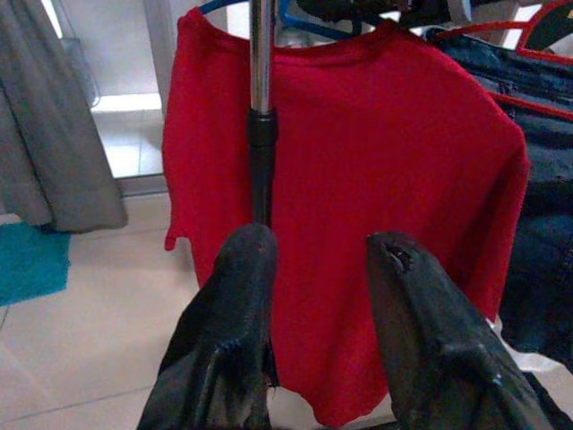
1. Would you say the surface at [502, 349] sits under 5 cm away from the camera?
no
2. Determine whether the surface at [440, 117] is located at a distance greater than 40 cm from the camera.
no
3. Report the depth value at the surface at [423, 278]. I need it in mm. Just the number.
72
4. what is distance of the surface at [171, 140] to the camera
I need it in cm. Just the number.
46.3
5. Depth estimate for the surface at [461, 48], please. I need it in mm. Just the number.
410
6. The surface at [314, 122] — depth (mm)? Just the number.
341
